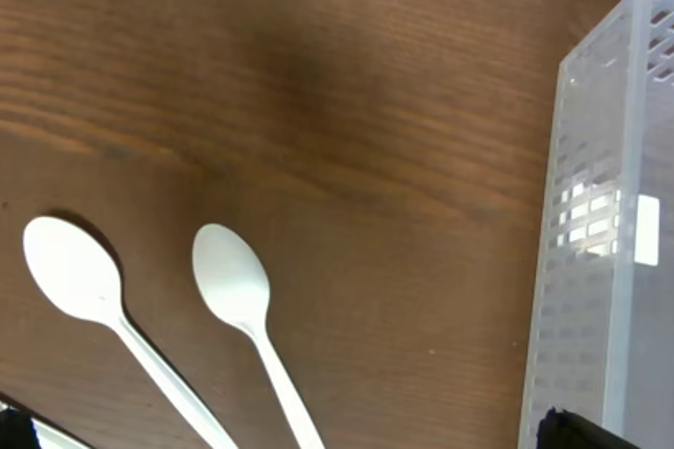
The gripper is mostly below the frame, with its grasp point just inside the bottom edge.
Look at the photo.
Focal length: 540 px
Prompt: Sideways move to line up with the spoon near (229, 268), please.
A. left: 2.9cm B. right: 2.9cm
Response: A.

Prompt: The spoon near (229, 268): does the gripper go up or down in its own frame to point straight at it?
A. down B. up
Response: A.

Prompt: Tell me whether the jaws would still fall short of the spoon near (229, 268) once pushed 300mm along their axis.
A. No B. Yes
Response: A.

